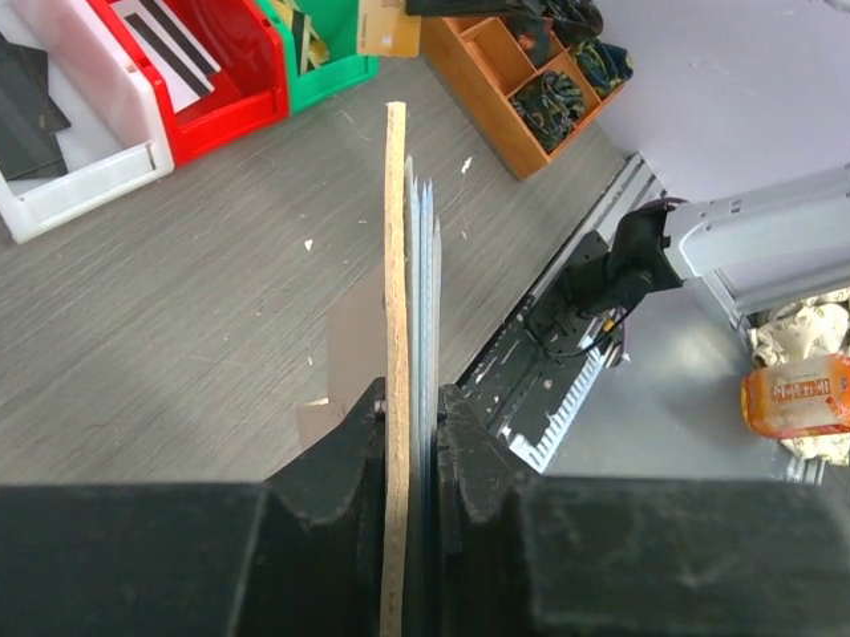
* **the white bin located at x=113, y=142 side-to-side offset from the gripper axis (mm):** left: 234
* **approach-axis distance from the fingertips to the white bin (mm):** 305
